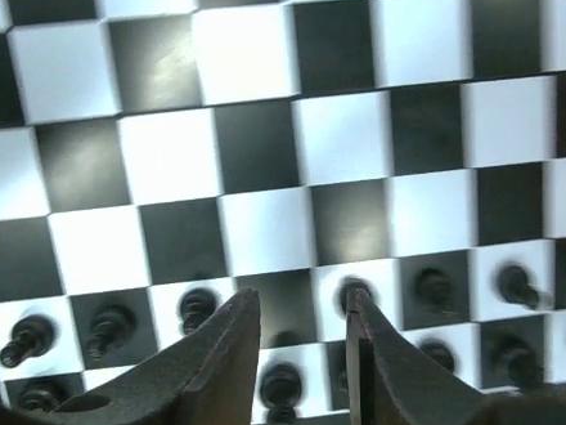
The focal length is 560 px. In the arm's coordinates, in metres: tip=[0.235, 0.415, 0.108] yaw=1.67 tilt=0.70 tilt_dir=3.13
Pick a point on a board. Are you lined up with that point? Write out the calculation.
Board: pixel (293, 110)
Spot straight below the gripper: (294, 251)
Gap right in the picture: about 0.000 m
Gap up in the picture: about 0.052 m
Picture right, in the arm's axes = (cos(yaw), sin(yaw)) = (cos(1.67), sin(1.67)) = (-0.099, 0.995)
Picture up, in the arm's axes = (-sin(yaw), cos(yaw)) = (-0.995, -0.099)
Move = gap right * picture right + gap up * picture up = 0.000 * (-0.099, 0.995) + 0.052 * (-0.995, -0.099) = (-0.052, -0.005) m
Goal = tip + move = (0.235, 0.415) + (-0.052, -0.005) = (0.183, 0.410) m
Distance to move = sqrt((-0.052)^2 + (-0.005)^2) = 0.052 m
Lined up (within 0.02 m)? 0.052 >= 0.02, so no
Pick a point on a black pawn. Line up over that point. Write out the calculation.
Black pawn: pixel (31, 331)
Spot straight below the gripper: (294, 251)
Gap right in the picture: about -0.097 m
Gap up in the picture: about -0.028 m
Picture right, in the arm's axes = (cos(yaw), sin(yaw)) = (cos(1.67), sin(1.67)) = (-0.099, 0.995)
Picture up, in the arm's axes = (-sin(yaw), cos(yaw)) = (-0.995, -0.099)
Move = gap right * picture right + gap up * picture up = -0.097 * (-0.099, 0.995) + (-0.028) * (-0.995, -0.099) = (0.037, -0.094) m
Goal = tip + move = (0.235, 0.415) + (0.037, -0.094) = (0.272, 0.321) m
Distance to move = sqrt(0.037^2 + (-0.094)^2) = 0.101 m
Lined up before the move (within 0.02 m)? 0.101 >= 0.02, so no
